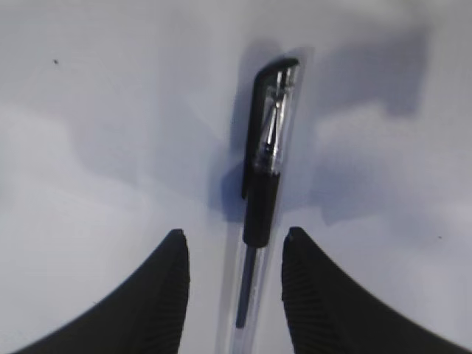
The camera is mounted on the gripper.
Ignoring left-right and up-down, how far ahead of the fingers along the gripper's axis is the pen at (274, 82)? 11 mm
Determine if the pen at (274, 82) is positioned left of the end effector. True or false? False
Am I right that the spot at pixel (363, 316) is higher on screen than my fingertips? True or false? False
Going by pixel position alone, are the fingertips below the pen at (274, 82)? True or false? True
